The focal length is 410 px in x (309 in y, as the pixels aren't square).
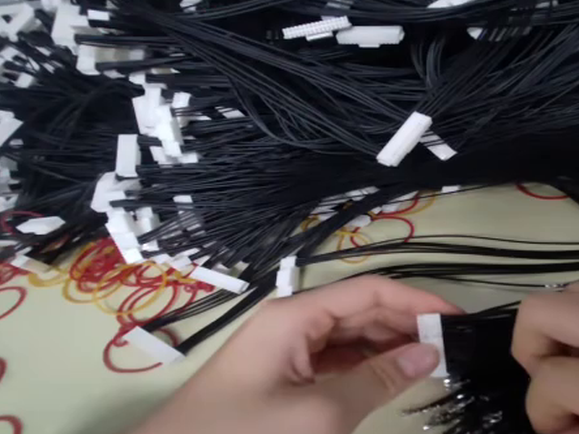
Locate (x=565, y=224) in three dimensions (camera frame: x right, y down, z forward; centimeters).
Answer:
(14.7, 0.5, 19.4)

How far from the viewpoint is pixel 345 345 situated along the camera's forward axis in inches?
6.71

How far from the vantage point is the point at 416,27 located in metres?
0.196

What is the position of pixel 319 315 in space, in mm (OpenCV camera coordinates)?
(11, 44, 139)

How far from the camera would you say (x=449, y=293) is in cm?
18.4

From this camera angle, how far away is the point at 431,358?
13.7 centimetres

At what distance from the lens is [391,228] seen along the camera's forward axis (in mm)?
235

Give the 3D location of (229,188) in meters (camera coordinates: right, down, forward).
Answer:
(-0.028, -0.019, 0.221)

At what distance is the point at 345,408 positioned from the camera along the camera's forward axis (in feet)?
0.378

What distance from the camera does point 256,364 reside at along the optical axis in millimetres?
128

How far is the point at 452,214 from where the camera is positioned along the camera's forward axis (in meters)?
0.228

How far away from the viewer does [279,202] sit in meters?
0.226
